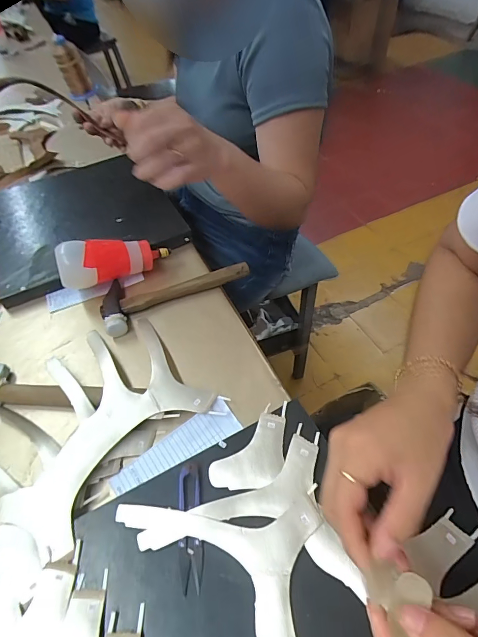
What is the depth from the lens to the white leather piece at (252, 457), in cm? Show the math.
Edge pixels: (209, 480), (286, 404)
Physical size parallel to the image plane ≈ 10.9 cm
Size in the image = √((286 - 209)² + (480 - 404)²) = 108 px
Focal length ≈ 370 px
Distance = focal length × physical size / size in the image = 370 × 10.9 / 108 = 37.3 cm
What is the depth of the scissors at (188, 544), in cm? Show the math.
Edge pixels: (186, 465), (186, 596)
Physical size parallel to the image plane ≈ 11.7 cm
Size in the image = 596 - 465 = 131 px
Distance = focal length × physical size / size in the image = 370 × 11.7 / 131 = 33.0 cm
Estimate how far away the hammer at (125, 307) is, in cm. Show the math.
Edge pixels: (105, 331), (244, 263)
Physical size parallel to the image plane ≈ 22.7 cm
Size in the image = √((244 - 105)² + (331 - 263)²) = 155 px
Distance = focal length × physical size / size in the image = 370 × 22.7 / 155 = 54.2 cm
